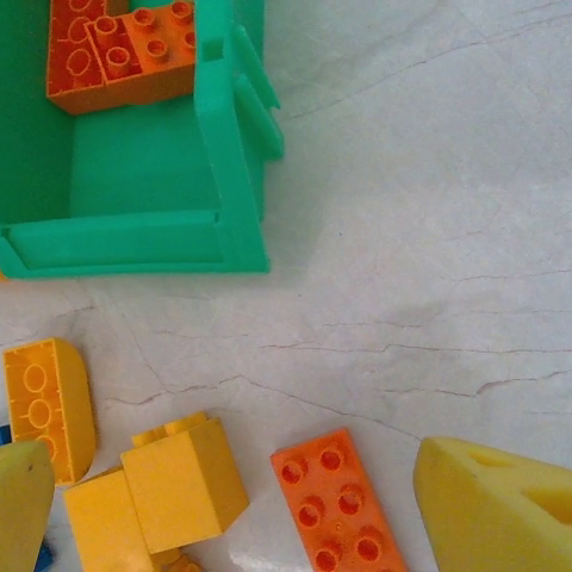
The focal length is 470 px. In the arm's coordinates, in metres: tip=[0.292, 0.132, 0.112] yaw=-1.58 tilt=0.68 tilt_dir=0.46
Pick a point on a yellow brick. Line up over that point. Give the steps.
Yellow brick: at (186, 487)
Where the gripper would land: (317, 407)
Gap right in the image ≈ -0.043 m
Gap up in the image ≈ -0.026 m
Image right, in the arm's axes = (cos(yaw), sin(yaw)) = (cos(-1.58), sin(-1.58)) = (-0.009, -1.000)
Image up, in the arm's axes = (-sin(yaw), cos(yaw)) = (1.000, -0.009)
Move = gap right × image right + gap up × image up = -0.043 × (-0.009, -1.000) + (-0.026) × (1.000, -0.009) = (-0.026, 0.043) m
Goal = tip + move = (0.292, 0.132) + (-0.026, 0.043) = (0.266, 0.175) m
Distance to move = √((-0.026)² + 0.043²) = 0.050 m
Lined up to begin with (within 0.02 m)? 0.050 ≥ 0.02, so no
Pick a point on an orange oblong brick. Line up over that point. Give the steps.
Orange oblong brick: at (323, 479)
Where the gripper would land: (317, 407)
Gap right in the image ≈ 0.003 m
Gap up in the image ≈ -0.026 m
Image right, in the arm's axes = (cos(yaw), sin(yaw)) = (cos(-1.58), sin(-1.58)) = (-0.009, -1.000)
Image up, in the arm's axes = (-sin(yaw), cos(yaw)) = (1.000, -0.009)
Move = gap right × image right + gap up × image up = 0.003 × (-0.009, -1.000) + (-0.026) × (1.000, -0.009) = (-0.026, -0.003) m
Goal = tip + move = (0.292, 0.132) + (-0.026, -0.003) = (0.266, 0.129) m
Distance to move = √((-0.026)² + (-0.003)²) = 0.026 m
Lined up to begin with (within 0.02 m)? 0.026 ≥ 0.02, so no
